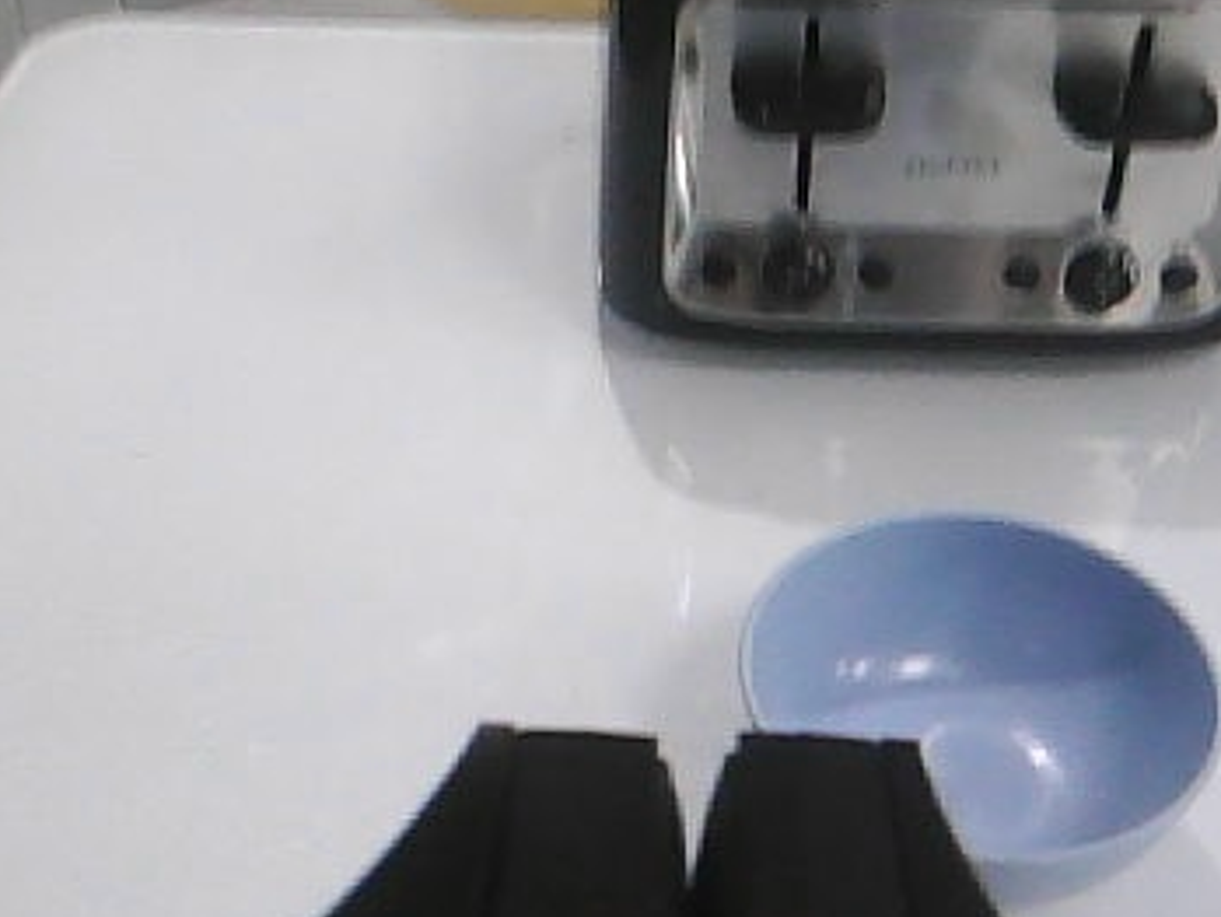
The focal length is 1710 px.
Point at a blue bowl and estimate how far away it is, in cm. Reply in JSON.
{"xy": [995, 642], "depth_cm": 54.2}
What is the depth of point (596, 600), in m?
0.581
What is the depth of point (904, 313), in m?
0.661
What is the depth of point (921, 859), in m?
0.101
